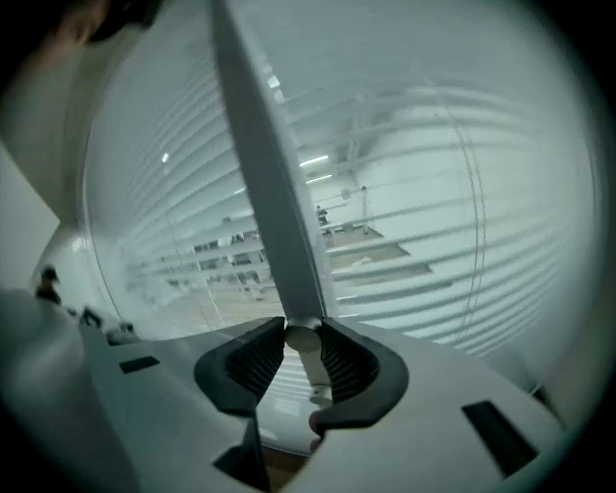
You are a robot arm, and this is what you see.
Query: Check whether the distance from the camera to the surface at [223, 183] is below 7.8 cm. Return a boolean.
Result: False
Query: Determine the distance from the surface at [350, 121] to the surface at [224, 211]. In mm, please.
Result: 131 mm.
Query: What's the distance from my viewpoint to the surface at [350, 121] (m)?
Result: 0.084 m.
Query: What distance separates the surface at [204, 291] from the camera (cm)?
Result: 16.5 cm.
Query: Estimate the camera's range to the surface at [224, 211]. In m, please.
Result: 0.129 m.
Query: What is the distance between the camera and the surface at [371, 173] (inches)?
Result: 3.6 in.
